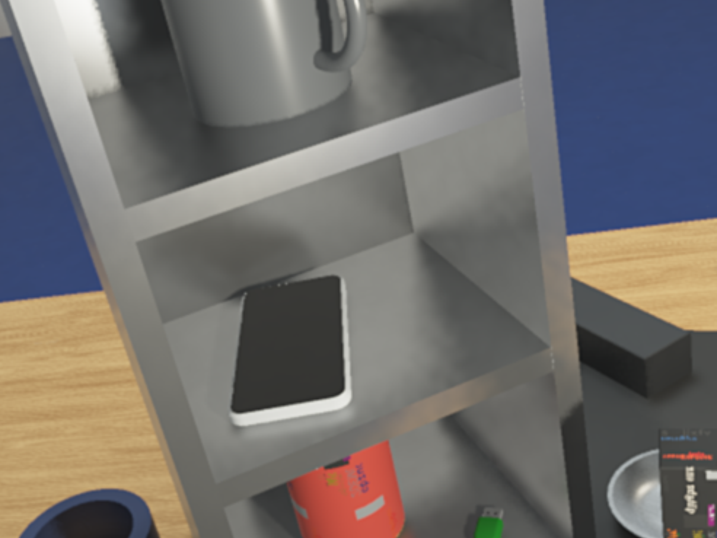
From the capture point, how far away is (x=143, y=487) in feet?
2.740

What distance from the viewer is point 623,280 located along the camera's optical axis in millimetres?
975

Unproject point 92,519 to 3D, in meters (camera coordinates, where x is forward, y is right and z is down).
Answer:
(0.764, -0.200, 0.188)

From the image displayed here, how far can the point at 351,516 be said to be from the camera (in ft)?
2.205

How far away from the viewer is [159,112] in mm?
571

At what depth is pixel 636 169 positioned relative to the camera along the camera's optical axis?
8.457ft

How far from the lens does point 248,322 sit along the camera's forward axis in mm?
660

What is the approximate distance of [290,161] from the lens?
18.96 inches

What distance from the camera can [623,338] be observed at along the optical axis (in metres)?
0.823

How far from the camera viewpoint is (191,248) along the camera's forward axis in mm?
684
